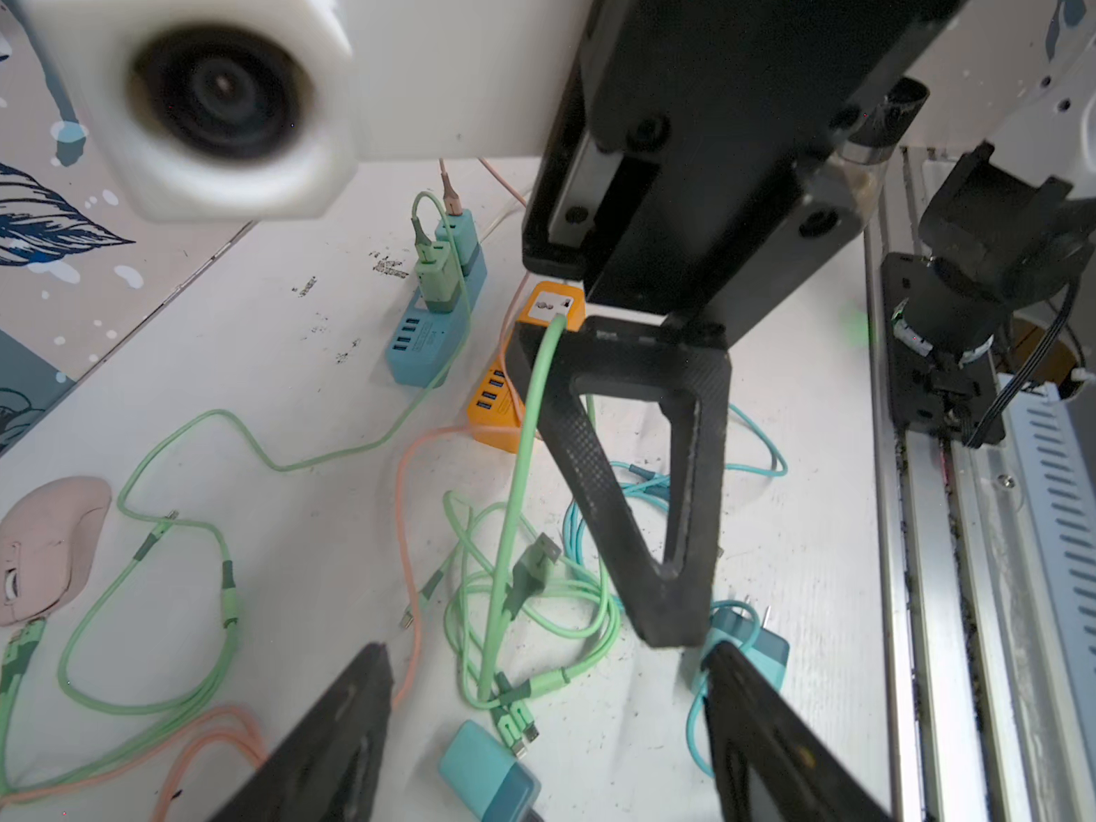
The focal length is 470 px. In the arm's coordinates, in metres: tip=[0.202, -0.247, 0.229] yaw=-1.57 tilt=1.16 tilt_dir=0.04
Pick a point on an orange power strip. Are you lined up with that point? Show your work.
Orange power strip: at (502, 406)
Where the gripper would land if it went straight down: (583, 753)
Error right in the picture ≈ -0.051 m
Error up in the picture ≈ 0.206 m
Picture right, in the arm's axes = (cos(yaw), sin(yaw)) = (cos(-1.57), sin(-1.57)) = (0.001, -1.000)
Picture up, in the arm's axes = (-sin(yaw), cos(yaw)) = (1.000, 0.001)
Move = error right · picture right + error up · picture up = -0.051 · (0.001, -1.000) + 0.206 · (1.000, 0.001) = (0.206, 0.051) m
Goal = tip + move = (0.202, -0.247) + (0.206, 0.051) = (0.408, -0.196) m
Distance to move = √(0.206² + 0.051²) = 0.212 m
Lined up (within 0.02 m)? 0.212 ≥ 0.02, so no
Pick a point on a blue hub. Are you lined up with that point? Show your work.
Blue hub: at (436, 327)
Where the gripper would land if it went straight down: (583, 753)
Error right in the picture ≈ -0.116 m
Error up in the picture ≈ 0.293 m
Picture right, in the arm's axes = (cos(yaw), sin(yaw)) = (cos(-1.57), sin(-1.57)) = (0.001, -1.000)
Picture up, in the arm's axes = (-sin(yaw), cos(yaw)) = (1.000, 0.001)
Move = error right · picture right + error up · picture up = -0.116 · (0.001, -1.000) + 0.293 · (1.000, 0.001) = (0.293, 0.116) m
Goal = tip + move = (0.202, -0.247) + (0.293, 0.116) = (0.495, -0.131) m
Distance to move = √(0.293² + 0.116²) = 0.315 m
Lined up (within 0.02 m)? 0.315 ≥ 0.02, so no
